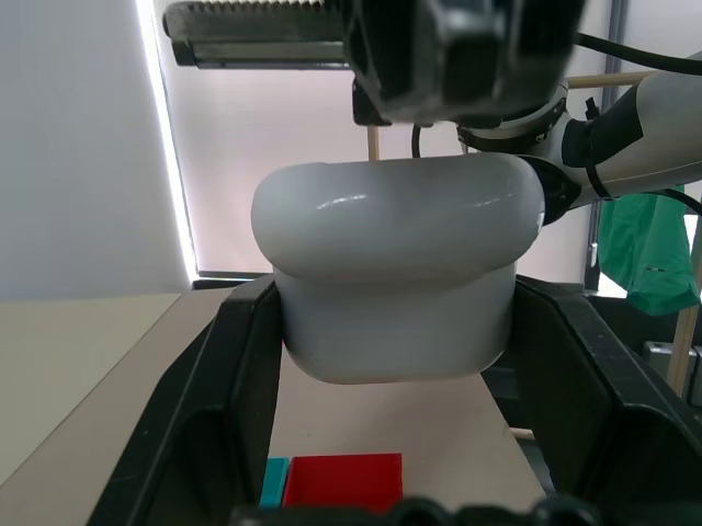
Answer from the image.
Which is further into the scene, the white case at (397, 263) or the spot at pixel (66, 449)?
the spot at pixel (66, 449)

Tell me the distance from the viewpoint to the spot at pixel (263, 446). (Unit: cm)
7.7 cm

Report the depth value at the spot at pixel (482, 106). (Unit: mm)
64 mm

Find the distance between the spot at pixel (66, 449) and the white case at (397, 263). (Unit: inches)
16.0 in

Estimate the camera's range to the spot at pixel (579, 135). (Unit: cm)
29.5 cm

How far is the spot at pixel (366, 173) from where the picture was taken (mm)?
76 mm

